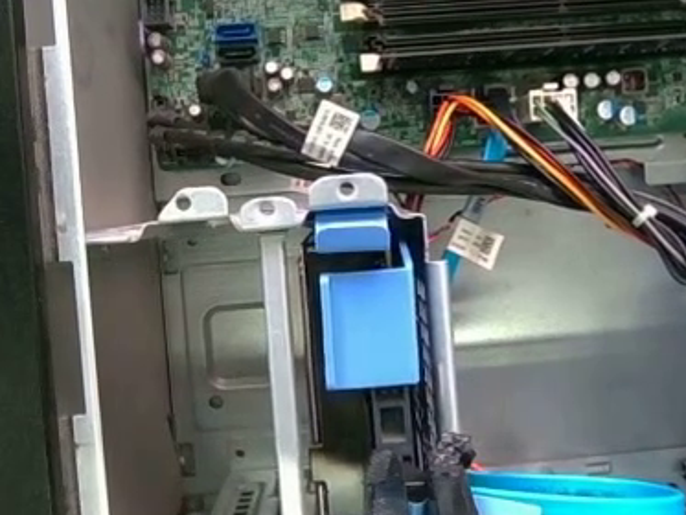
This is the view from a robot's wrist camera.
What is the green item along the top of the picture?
A circuit board
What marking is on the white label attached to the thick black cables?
It has a square black-and-white code printed on it, along with some small print.
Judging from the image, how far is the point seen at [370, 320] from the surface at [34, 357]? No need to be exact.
approx. 69 mm
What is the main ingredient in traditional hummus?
Chickpeas
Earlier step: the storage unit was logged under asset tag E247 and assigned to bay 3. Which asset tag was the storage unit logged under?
The storage unit was logged under asset tag E247.
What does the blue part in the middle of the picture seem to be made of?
It seems to be made of plastic.
